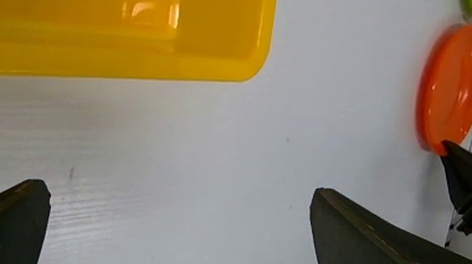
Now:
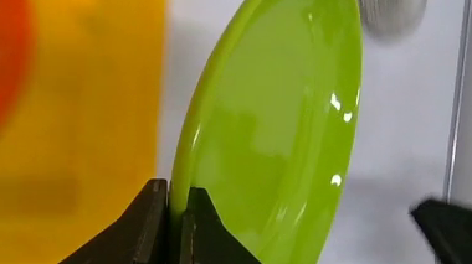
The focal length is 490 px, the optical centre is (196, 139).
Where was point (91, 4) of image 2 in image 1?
out of view
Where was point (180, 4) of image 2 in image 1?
out of view
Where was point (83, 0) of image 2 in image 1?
out of view
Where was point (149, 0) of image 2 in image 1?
out of view
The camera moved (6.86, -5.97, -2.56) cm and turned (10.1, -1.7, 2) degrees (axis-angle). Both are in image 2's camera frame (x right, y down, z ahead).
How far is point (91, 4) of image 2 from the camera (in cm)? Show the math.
Match in image 1: out of view, so can't triangulate
Estimated depth ≈ 30.2 cm
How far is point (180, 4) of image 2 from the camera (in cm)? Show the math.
Match in image 1: out of view, so can't triangulate
Estimated depth ≈ 35.2 cm
